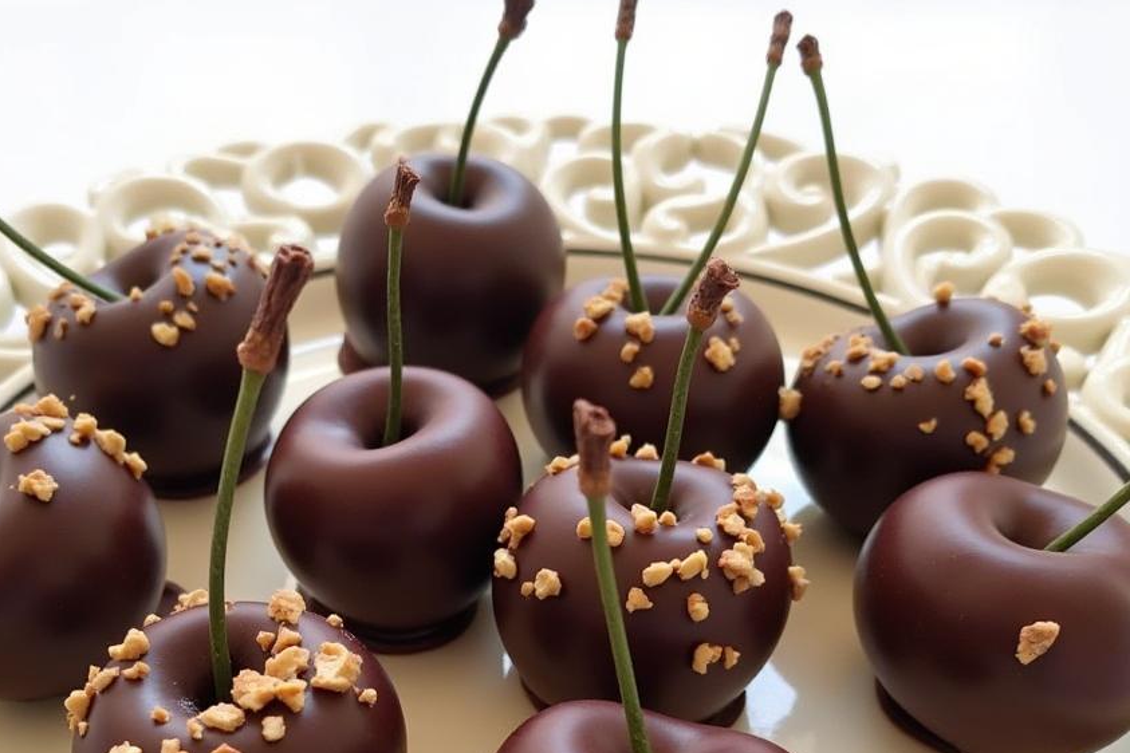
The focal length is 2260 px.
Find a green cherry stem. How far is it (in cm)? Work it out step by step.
Location: (237, 434)
Edges: (217, 701), (287, 244)
Size in the image = √((287 - 217)² + (701 - 244)²) = 462 px
Real size ≈ 3.5 cm
Distance = focal length · real size / size in the image = 2260 · 3.5 / 462 = 17.1 cm
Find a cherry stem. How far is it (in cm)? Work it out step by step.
Location: (223, 525)
Edges: (215, 698), (245, 367)
Size in the image = √((245 - 215)² + (698 - 367)²) = 332 px
Real size ≈ 2.6 cm
Distance = focal length · real size / size in the image = 2260 · 2.6 / 332 = 17.7 cm
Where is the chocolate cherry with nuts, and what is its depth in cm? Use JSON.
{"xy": [240, 725], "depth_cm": 18.0}
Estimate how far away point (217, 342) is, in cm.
22.3
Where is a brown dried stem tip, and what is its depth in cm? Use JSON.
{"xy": [275, 308], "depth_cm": 16.8}
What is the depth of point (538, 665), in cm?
20.3
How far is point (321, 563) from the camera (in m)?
0.209
